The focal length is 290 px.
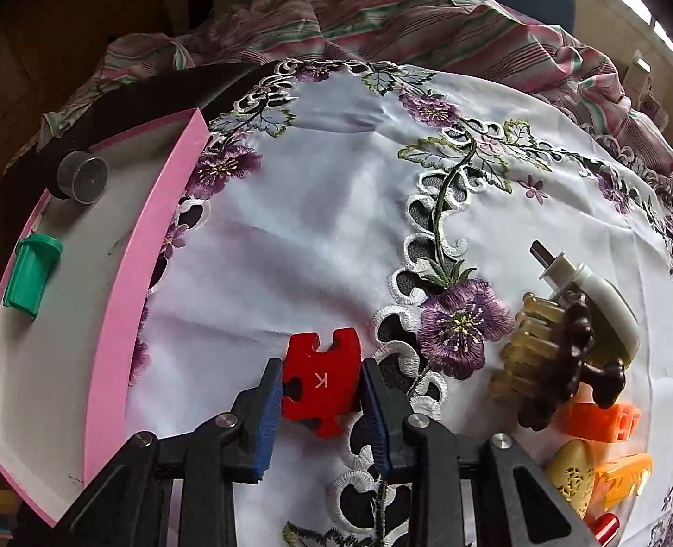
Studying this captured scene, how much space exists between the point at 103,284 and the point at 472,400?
22.3 centimetres

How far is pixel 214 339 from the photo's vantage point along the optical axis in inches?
5.03

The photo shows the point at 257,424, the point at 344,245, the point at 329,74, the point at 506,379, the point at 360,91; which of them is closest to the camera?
the point at 257,424

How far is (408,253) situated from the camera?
0.504 feet

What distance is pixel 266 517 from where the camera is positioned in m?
0.088

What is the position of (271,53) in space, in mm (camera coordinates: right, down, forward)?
(-109, -398, 390)

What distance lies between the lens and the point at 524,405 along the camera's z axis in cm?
9.2

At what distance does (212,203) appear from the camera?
0.167 metres

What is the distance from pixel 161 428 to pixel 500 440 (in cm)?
14.0

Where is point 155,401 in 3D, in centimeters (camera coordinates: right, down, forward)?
(-8.8, 6.2, 10.8)

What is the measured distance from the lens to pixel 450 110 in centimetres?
22.9

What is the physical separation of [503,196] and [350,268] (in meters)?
0.132

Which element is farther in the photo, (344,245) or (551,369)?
(344,245)

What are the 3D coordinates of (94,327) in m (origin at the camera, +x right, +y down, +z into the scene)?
(-0.146, 0.030, 0.123)

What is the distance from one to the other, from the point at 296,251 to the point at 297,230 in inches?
0.57

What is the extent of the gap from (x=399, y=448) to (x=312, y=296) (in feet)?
0.287

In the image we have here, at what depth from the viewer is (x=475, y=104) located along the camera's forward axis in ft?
0.783

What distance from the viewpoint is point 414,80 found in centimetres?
25.4

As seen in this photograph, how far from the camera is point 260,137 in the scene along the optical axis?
20.1 centimetres

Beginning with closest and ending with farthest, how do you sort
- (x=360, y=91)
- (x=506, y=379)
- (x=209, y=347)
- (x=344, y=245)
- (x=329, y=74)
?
(x=506, y=379) → (x=209, y=347) → (x=344, y=245) → (x=360, y=91) → (x=329, y=74)

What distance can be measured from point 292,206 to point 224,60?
42.7 centimetres

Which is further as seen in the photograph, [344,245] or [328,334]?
[344,245]
